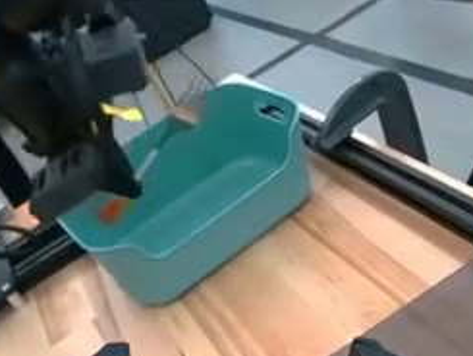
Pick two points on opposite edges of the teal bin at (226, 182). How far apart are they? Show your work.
Physical size ≈ 20.1 cm
Edges: (98, 261), (297, 114)
Apparent size = √((297 − 98)² + (261 − 114)²) = 247 px
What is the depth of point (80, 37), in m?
0.43
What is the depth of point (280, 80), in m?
2.61
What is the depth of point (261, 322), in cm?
44.5
